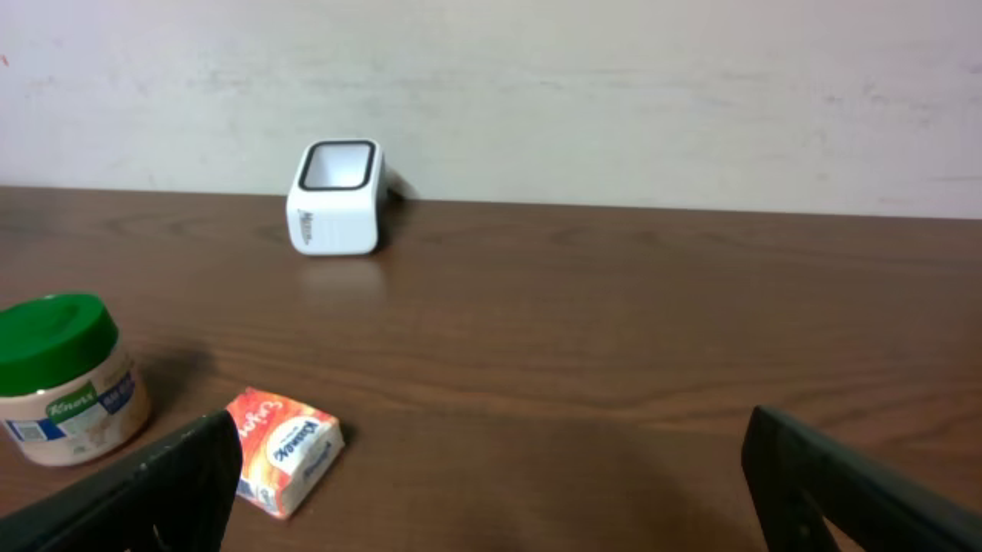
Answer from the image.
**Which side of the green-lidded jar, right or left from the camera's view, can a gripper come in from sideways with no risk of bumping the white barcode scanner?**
left

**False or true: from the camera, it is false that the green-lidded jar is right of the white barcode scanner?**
true

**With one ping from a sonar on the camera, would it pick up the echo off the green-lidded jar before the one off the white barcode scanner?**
yes

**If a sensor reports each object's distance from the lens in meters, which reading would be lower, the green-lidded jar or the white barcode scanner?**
the green-lidded jar

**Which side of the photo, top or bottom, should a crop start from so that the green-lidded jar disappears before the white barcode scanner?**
bottom

